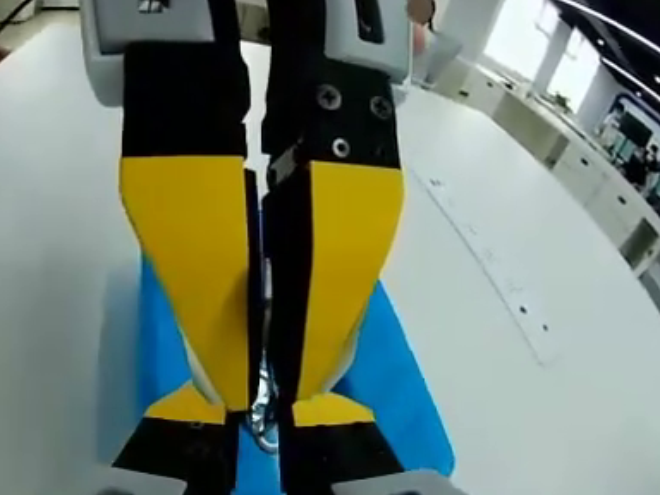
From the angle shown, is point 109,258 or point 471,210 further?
point 471,210

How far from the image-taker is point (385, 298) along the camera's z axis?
0.185 meters

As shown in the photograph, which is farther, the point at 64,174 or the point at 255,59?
the point at 255,59

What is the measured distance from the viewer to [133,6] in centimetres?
5.0

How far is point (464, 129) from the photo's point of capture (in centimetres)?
74.9

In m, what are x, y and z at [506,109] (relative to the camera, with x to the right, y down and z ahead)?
(1.561, -1.125, 2.702)

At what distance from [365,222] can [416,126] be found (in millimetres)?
603

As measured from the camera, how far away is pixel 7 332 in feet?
0.429

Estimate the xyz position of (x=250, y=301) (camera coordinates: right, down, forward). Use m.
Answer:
(-0.013, 0.009, 0.061)

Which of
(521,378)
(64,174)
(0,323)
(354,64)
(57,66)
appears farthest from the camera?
(57,66)

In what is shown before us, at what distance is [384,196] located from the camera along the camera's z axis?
0.070 metres

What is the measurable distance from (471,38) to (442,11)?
581mm

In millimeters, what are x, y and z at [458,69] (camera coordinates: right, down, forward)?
(1445, -1834, 3390)

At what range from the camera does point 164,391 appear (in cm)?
14.9

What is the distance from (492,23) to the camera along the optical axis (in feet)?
11.971

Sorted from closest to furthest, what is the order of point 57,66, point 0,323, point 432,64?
1. point 0,323
2. point 57,66
3. point 432,64

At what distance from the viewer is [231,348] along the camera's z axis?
5.9 centimetres

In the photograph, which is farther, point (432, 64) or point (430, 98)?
point (432, 64)

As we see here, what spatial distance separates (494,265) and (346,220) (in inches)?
13.65

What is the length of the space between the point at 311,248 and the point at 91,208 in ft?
0.728

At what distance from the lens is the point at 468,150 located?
633 millimetres

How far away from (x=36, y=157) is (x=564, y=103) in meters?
6.165

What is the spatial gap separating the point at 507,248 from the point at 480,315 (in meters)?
0.151
